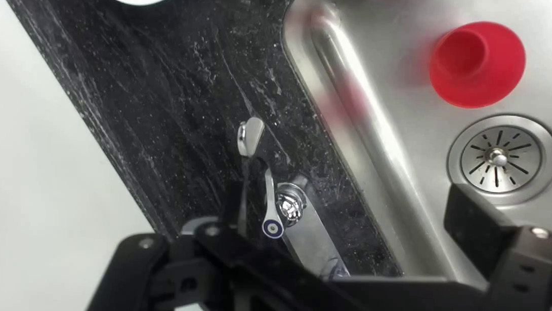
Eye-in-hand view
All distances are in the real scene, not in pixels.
[INFO] point-to-point distance the point at x=381, y=121–the point at x=227, y=295: 36.7 cm
[INFO] the point at x=386, y=35 ↔ the point at x=311, y=239 distance: 23.7 cm
[INFO] closest between the point at x=311, y=239 and the point at x=227, y=295: The point at x=227, y=295
